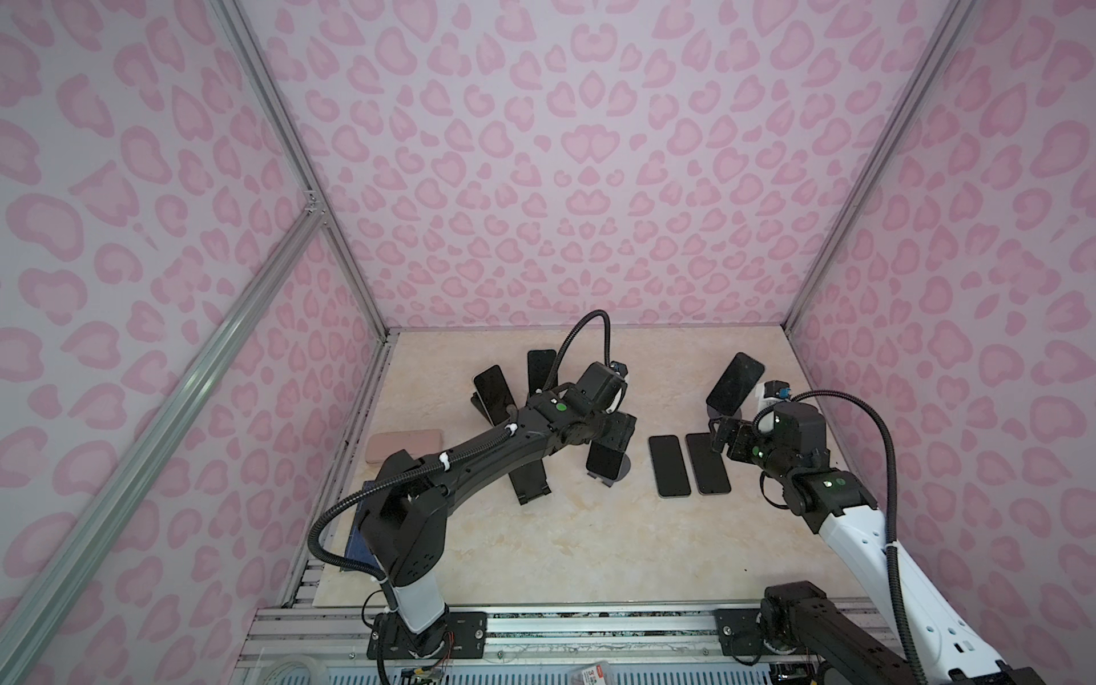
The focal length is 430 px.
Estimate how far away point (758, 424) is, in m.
0.69
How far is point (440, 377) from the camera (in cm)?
111.8
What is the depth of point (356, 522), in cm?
49.3
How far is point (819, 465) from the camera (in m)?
0.60
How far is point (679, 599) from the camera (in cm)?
79.6
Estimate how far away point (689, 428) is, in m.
1.03
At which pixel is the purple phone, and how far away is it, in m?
(668, 463), 0.952 m
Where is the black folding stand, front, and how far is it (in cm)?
(527, 487), 89.5 cm
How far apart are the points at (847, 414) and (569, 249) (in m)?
0.80
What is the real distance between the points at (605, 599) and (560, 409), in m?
0.42
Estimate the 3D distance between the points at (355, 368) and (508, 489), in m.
0.56
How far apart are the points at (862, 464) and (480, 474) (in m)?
0.95
